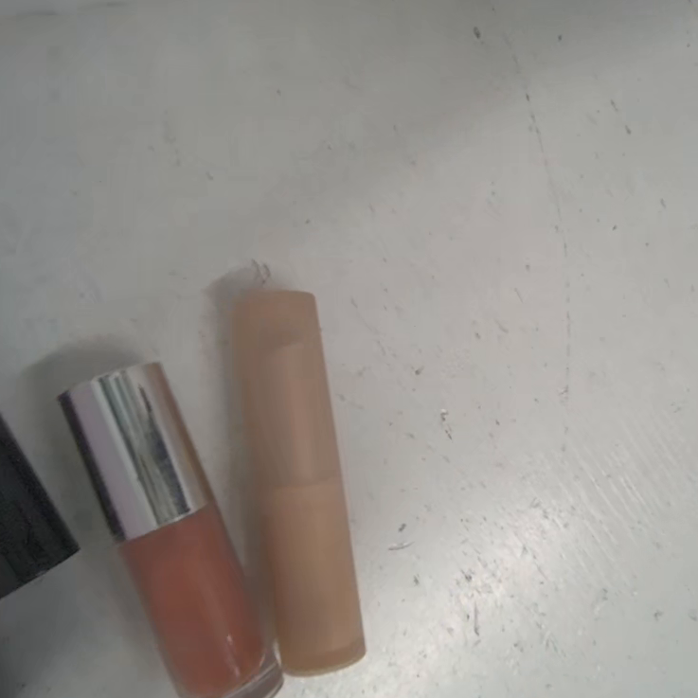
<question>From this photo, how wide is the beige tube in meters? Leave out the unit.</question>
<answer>0.021</answer>
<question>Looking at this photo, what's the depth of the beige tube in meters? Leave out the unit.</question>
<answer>0.150</answer>
